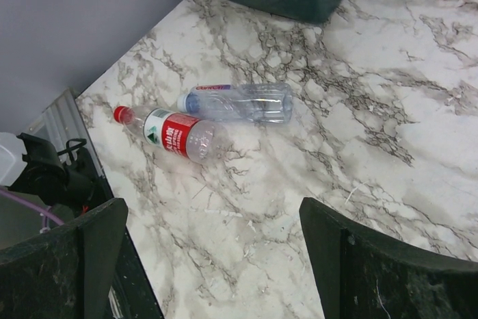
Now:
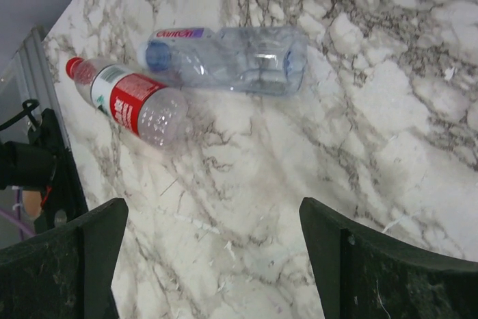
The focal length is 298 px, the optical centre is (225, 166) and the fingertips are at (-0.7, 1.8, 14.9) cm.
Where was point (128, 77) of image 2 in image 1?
[175, 114]
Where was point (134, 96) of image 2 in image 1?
[183, 124]
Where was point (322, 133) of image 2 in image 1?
[307, 144]
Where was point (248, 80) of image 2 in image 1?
[256, 117]
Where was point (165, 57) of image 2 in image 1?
[198, 103]
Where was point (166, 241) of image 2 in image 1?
[199, 230]
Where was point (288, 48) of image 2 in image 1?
[284, 96]
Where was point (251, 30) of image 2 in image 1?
[261, 85]
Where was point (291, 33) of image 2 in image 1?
[286, 86]
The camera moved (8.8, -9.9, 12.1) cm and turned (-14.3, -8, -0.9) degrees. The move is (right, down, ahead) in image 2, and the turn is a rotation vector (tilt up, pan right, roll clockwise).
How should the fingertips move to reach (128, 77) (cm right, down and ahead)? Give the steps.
In image 1: (175, 114)
Lens distortion: small
Corrected for the turn = (175, 114) rotated by (14.3, 8, 0.9) degrees = (216, 33)
Shift in x = 216 - 128 = 88 px
Pixels from centre = 216 - 225 = -9 px
Depth = (focal length * move right - pixels from centre * move ahead) / shift = (298 * 8.8 - (-9) * 12.1) / 88 = (2622.4 - (-108.9)) / 88 = 2731.3 / 88 = 31.0 cm
Right of the camera = (x - centre x) * depth / focal length = (128 - 225) * 31.0 / 298 = -10.1 cm
Down from the camera = (y - centre y) * depth / focal length = (77 - 166) * 31.0 / 298 = -9.3 cm
Offset = (right, down, depth) - fingertips = (-10.1, -9.3, 31.0) - (-0.7, 1.8, 14.9) = (-9.4, -11.1, 16.1) cm
Would closing now pinch that exact spot? no
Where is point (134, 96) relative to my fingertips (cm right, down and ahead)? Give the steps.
In image 1: (183, 124)
Lens distortion: small
Corrected for the turn = (183, 124) rotated by (14.3, 8, 0.9) degrees = (225, 44)
Shift in x = 225 - 134 = 91 px
Pixels from centre = 225 - 225 = 0 px
Depth = (focal length * move right - pixels from centre * move ahead) / shift = (298 * 8.8 - 0 * 12.1) / 91 = (2622.4 - 0) / 91 = 2622.4 / 91 = 28.8 cm
Right of the camera = (x - centre x) * depth / focal length = (134 - 225) * 28.8 / 298 = -8.8 cm
Down from the camera = (y - centre y) * depth / focal length = (96 - 166) * 28.8 / 298 = -6.8 cm
Offset = (right, down, depth) - fingertips = (-8.8, -6.8, 28.8) - (-0.7, 1.8, 14.9) = (-8.1, -8.6, 13.9) cm
Would closing now pinch that exact spot? no
